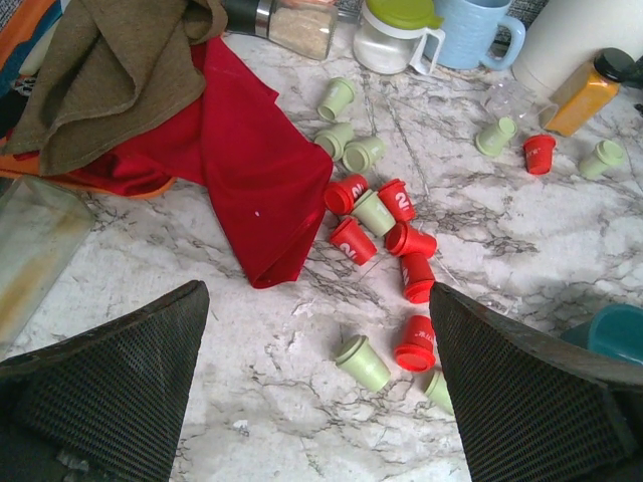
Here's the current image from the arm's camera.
(1) depth from camera for point <363, 22>
Round it.
Solution: It's roughly 48 cm from the lens.
(2) depth from camera for point <170, 157>
Round it.
Solution: It's roughly 38 cm from the lens.
(3) depth from camera for point <127, 406>
Round it.
Solution: It's roughly 9 cm from the lens.
(4) depth from camera for point <28, 454>
Round it.
Solution: It's roughly 6 cm from the lens.
(5) depth from camera for point <577, 260>
Round it.
Solution: It's roughly 44 cm from the lens.
(6) depth from camera for point <171, 432>
Round it.
Solution: It's roughly 12 cm from the lens.
(7) How far back from the lens is point <485, 50>? Round it.
Solution: That's 52 cm.
